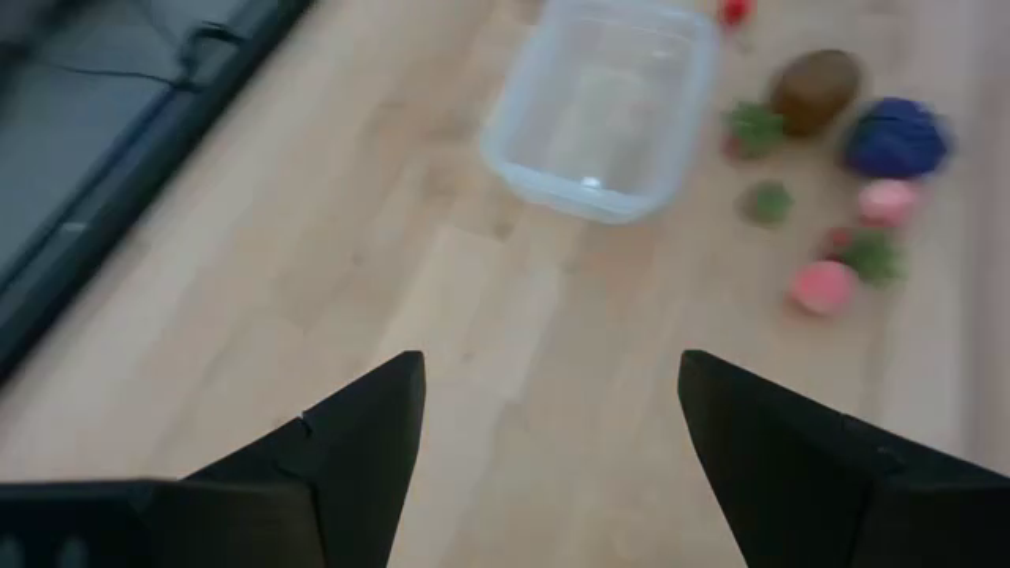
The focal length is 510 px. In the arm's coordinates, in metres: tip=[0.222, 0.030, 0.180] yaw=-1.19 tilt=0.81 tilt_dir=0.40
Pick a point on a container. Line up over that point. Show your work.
Container: at (587, 139)
Going straight down, the gripper lands at: (538, 479)
Gap right in the picture ≈ 0.043 m
Gap up in the picture ≈ 0.236 m
Picture right, in the arm's axes = (cos(yaw), sin(yaw)) = (cos(-1.19), sin(-1.19)) = (0.372, -0.928)
Picture up, in the arm's axes = (-sin(yaw), cos(yaw)) = (0.928, 0.372)
Move = gap right × picture right + gap up × picture up = 0.043 × (0.372, -0.928) + 0.236 × (0.928, 0.372) = (0.235, 0.048) m
New position = tip + move = (0.222, 0.030) + (0.235, 0.048) = (0.457, 0.078) m
Length of the move = √(0.235² + 0.048²) = 0.240 m
Lined up to begin with (within 0.02 m)? 0.240 ≥ 0.02, so no
